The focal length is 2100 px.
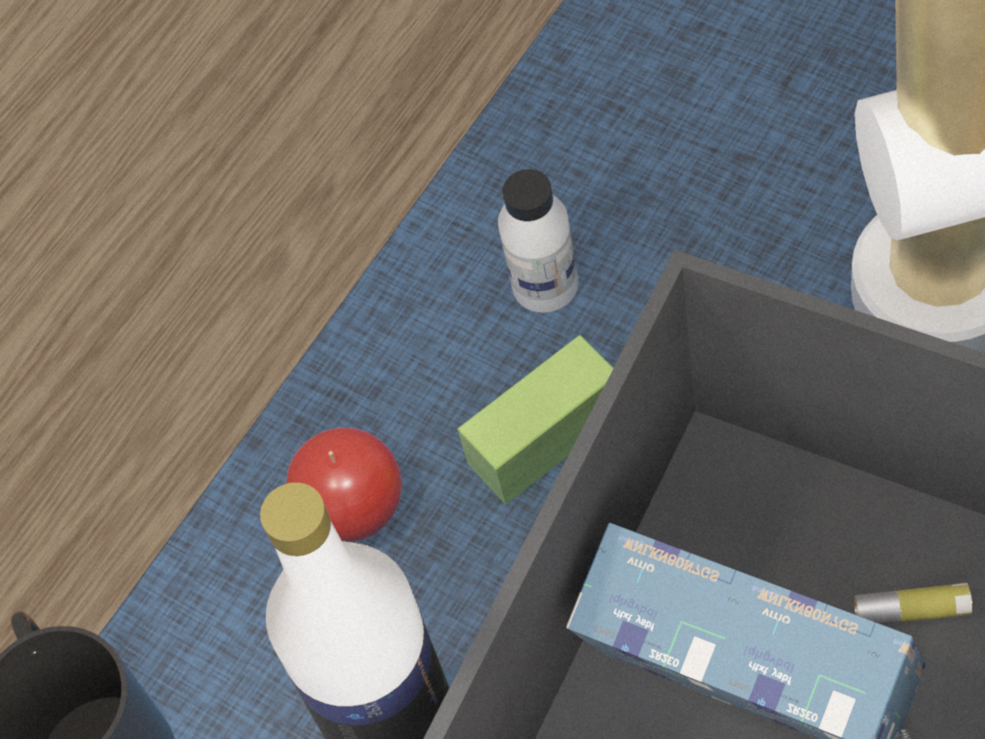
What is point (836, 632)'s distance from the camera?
43.18 inches

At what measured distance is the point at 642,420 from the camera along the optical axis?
1.199 meters

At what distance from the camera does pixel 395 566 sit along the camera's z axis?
3.523ft

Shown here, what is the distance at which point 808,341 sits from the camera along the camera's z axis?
1172mm

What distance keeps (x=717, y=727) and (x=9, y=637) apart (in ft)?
4.157

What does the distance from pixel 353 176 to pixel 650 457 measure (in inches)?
53.09

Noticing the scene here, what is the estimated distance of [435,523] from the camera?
4.256ft

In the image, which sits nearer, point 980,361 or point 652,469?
point 980,361

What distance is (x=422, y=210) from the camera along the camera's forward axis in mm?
1415

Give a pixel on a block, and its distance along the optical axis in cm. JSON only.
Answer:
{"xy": [535, 420], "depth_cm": 126.8}

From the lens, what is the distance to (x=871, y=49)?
4.708 feet

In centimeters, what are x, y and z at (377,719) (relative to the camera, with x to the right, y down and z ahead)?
(-6.0, 18.4, 110.5)

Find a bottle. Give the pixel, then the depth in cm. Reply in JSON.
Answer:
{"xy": [537, 243], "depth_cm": 129.6}

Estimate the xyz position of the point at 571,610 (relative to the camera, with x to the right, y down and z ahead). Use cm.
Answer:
(4.5, 13.7, 119.5)

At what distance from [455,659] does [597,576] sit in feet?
0.494

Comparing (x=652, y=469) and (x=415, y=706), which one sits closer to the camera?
(x=415, y=706)

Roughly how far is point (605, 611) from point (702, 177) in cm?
38.0

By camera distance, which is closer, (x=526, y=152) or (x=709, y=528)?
(x=709, y=528)

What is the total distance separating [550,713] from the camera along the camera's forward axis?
1.223 meters
